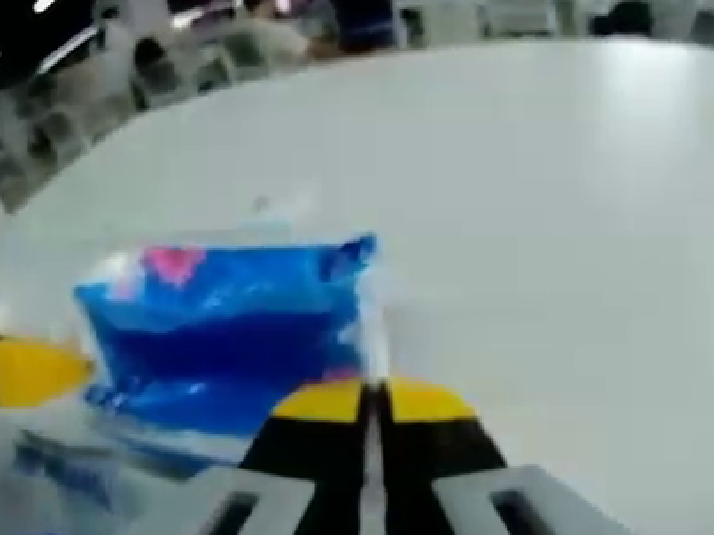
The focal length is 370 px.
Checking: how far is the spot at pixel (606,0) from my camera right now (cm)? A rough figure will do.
176 centimeters
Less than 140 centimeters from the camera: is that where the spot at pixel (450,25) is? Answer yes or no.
no
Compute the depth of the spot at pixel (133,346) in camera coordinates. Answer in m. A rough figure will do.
0.14 meters
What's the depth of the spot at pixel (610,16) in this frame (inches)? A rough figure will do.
55 inches
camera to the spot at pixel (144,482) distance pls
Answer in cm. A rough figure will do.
13 centimeters
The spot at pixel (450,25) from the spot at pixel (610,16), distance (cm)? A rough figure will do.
121 centimeters
